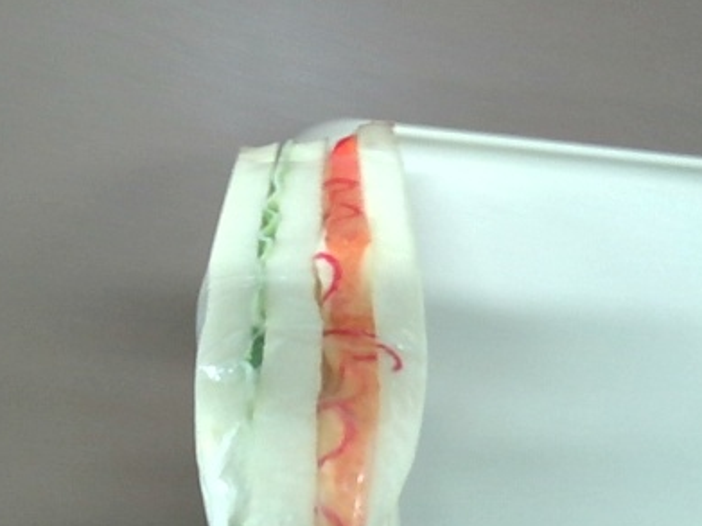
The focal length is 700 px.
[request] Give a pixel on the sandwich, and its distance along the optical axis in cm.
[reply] (311, 431), 12.4 centimetres
